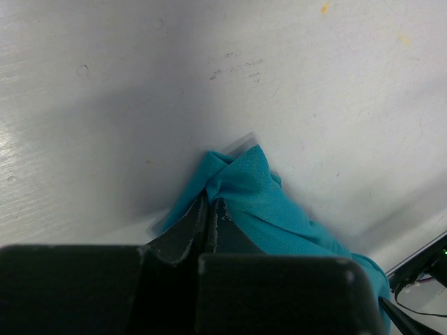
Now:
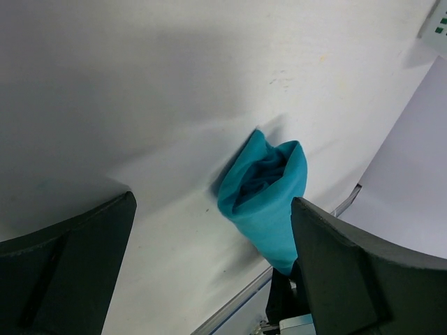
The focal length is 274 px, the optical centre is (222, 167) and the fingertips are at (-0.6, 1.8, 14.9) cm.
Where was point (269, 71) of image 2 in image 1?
[197, 61]
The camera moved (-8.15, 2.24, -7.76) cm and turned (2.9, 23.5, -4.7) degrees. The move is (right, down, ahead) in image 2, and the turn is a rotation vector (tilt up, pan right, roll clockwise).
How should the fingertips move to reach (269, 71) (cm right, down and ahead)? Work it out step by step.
Same point in image 1: (197, 61)
Lens distortion: small
With the camera's turn undone = (197, 61) rotated by (-2.9, -23.5, 4.7) degrees = (84, 58)
Shift in x = 84 - 269 = -185 px
Pixels from centre = 84 - 222 = -138 px
Depth = (focal length * move right - pixels from centre * move ahead) / shift = (274 * (-8.15) - (-138) * (-7.76)) / (-185) = (-2233.1 - 1070.88) / (-185) = -3303.98 / (-185) = 17.9 cm
Right of the camera = (x - centre x) * depth / focal length = (269 - 222) * 17.9 / 274 = 3.1 cm
Down from the camera = (y - centre y) * depth / focal length = (71 - 167) * 17.9 / 274 = -6.3 cm
Offset = (right, down, depth) - fingertips = (3.1, -6.3, 17.9) - (-0.6, 1.8, 14.9) = (3.7, -8.1, 3.0) cm
If I closed now, would that point be between the fingertips? no
